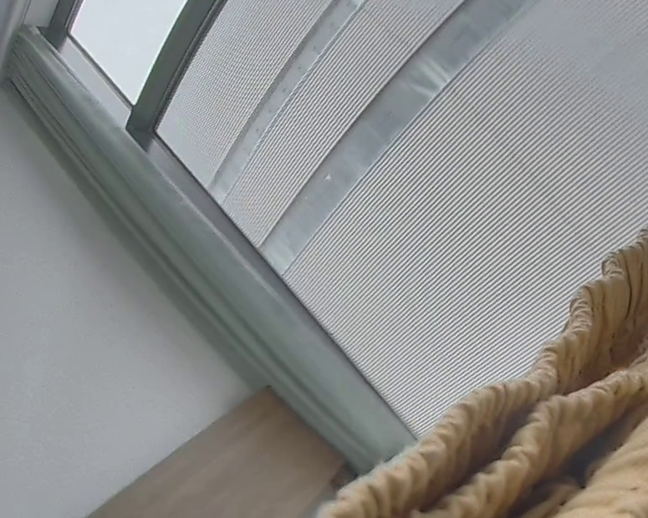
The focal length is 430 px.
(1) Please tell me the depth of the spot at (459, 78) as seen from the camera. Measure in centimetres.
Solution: It's 114.8 centimetres away.
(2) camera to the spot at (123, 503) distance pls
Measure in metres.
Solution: Roughly 0.935 metres.
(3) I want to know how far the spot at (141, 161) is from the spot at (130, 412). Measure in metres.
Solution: Somewhere around 0.867 metres.
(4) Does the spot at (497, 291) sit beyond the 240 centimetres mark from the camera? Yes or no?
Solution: no
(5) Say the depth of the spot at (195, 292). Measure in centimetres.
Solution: It's 151.8 centimetres away.
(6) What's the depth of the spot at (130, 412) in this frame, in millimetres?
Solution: Its depth is about 1192 millimetres.
